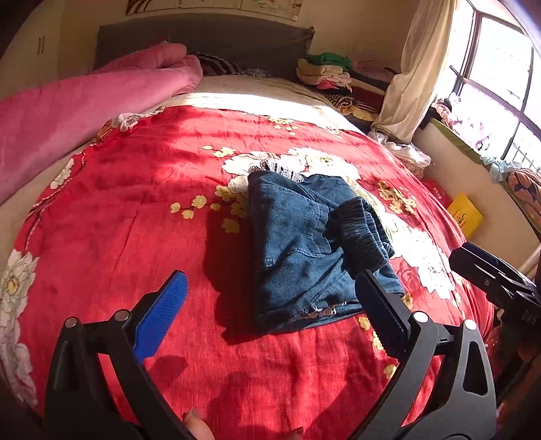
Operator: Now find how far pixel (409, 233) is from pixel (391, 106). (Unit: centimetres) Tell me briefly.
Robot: The Euclidean distance from pixel (391, 106) to pixel (409, 233) measures 162.2 cm.
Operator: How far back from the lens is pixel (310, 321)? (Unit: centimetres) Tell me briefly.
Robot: From the lens, pixel (310, 321) is about 17.6 cm away.
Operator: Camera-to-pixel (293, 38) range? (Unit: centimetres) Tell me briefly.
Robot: Pixel (293, 38) appears at a camera distance of 145.2 cm.
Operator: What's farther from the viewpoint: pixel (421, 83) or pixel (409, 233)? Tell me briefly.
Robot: Of pixel (421, 83) and pixel (409, 233), the more distant from the viewpoint is pixel (421, 83).
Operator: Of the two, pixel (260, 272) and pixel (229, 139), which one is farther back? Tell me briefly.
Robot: Measured from the camera, the farther of pixel (260, 272) and pixel (229, 139) is pixel (229, 139).
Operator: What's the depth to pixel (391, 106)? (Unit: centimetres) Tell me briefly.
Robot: Pixel (391, 106) has a depth from the camera of 136.5 cm.
